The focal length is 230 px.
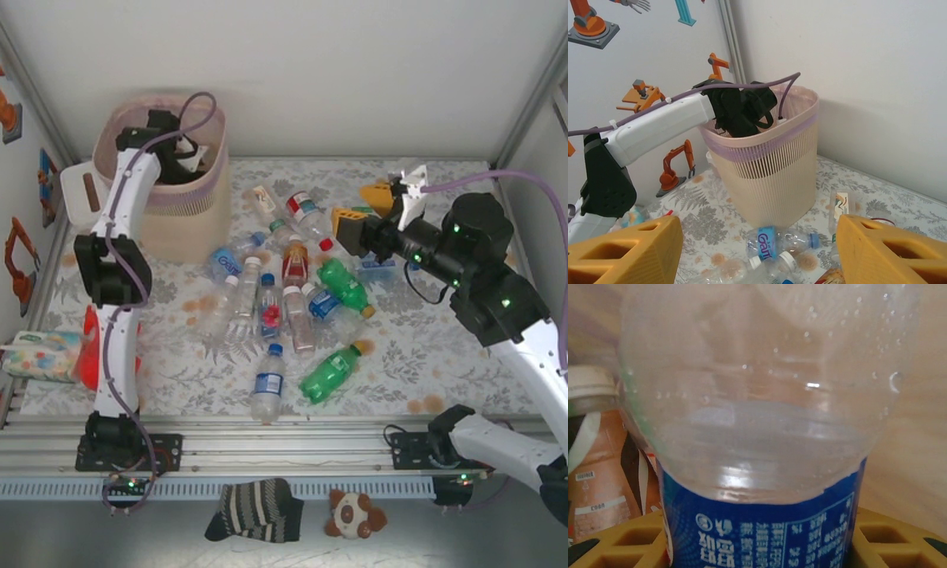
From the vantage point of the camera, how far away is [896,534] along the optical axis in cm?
6.6

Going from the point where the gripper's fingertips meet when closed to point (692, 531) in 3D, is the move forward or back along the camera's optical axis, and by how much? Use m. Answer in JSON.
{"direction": "back", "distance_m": 0.043}

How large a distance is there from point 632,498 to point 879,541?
125mm

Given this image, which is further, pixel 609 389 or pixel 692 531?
pixel 609 389

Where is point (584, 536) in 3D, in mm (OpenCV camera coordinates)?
(-91, 59, 123)

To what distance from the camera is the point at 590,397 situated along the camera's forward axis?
0.433 ft

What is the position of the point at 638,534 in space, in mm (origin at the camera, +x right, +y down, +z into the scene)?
(-36, 34, 71)

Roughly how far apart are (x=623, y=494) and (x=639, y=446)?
3.1 centimetres

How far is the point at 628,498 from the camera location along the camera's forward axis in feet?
0.430

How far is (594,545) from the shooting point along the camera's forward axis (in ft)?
0.201

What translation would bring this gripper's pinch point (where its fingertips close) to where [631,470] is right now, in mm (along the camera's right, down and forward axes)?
(-75, -8, 44)

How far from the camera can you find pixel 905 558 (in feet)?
0.192

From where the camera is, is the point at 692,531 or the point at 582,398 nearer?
the point at 692,531

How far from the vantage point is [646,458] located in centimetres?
14.8

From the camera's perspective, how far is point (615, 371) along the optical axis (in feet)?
0.501

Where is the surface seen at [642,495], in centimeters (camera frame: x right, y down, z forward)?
(-6.6, 4.1, 13.7)

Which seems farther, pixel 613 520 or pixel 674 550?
pixel 613 520

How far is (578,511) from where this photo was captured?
0.124 m

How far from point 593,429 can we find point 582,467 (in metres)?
0.021

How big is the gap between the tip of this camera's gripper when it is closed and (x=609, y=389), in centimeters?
11.8

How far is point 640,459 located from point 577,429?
0.122ft

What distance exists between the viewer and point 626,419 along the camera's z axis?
0.142 metres

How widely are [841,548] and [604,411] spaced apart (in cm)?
13.9

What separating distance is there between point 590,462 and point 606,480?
1.3 cm
